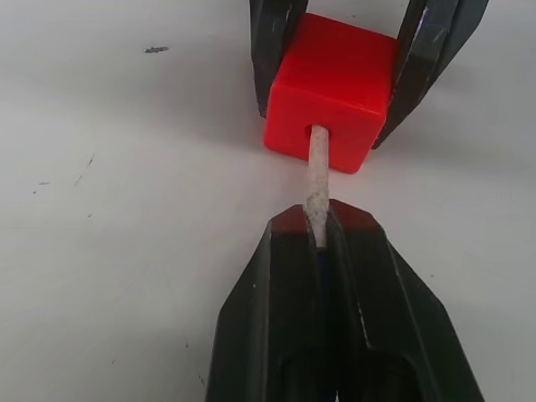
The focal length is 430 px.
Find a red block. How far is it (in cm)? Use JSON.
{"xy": [331, 93], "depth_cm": 10.2}
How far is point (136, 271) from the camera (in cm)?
10.0
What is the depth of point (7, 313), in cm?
9.3
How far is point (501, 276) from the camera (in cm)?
10.8
